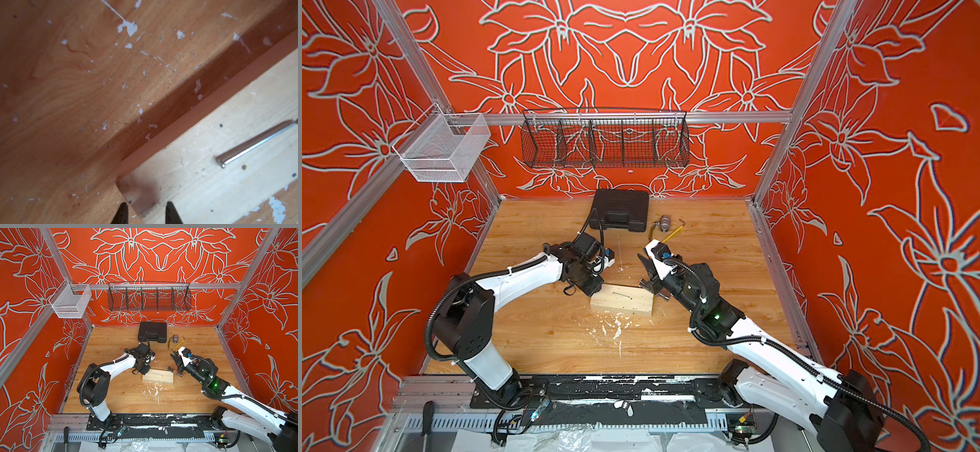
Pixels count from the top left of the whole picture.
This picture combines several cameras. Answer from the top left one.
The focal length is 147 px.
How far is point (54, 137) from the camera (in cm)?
13.8
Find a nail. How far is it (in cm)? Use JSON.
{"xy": [256, 143], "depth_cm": 10.2}
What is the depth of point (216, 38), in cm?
13.2
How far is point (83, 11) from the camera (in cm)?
12.4
